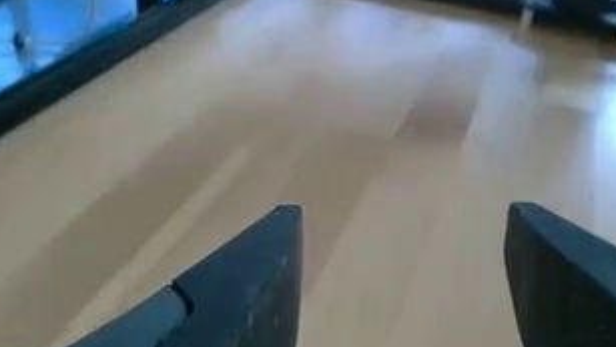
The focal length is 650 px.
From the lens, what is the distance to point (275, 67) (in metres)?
0.56

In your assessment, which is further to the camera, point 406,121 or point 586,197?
point 406,121

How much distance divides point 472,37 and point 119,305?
0.47m

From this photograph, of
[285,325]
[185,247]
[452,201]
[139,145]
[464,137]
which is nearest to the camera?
[285,325]

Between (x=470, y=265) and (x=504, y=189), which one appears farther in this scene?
(x=504, y=189)

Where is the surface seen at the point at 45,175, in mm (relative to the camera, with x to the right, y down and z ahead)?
(-163, 1, 410)

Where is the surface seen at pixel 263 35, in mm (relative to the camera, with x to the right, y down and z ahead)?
(-42, -134, 621)

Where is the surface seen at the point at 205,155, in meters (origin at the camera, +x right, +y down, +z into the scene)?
(-0.069, -0.013, 0.441)

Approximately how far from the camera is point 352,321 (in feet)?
1.07

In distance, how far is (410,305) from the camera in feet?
1.11

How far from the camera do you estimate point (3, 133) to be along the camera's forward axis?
44.4 cm

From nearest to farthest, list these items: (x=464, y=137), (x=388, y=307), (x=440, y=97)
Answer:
(x=388, y=307)
(x=464, y=137)
(x=440, y=97)

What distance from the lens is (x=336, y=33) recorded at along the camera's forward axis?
2.076 ft

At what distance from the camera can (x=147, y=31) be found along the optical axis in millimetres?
581

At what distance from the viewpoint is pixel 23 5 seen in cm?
285.9

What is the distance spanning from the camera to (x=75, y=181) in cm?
40.8

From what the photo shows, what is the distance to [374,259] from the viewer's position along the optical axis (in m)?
0.36

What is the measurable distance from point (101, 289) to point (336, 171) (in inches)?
6.65

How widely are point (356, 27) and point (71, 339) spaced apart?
44.1 cm

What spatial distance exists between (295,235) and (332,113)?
0.41 metres

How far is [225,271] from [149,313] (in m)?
0.01

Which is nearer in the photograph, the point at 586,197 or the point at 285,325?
the point at 285,325
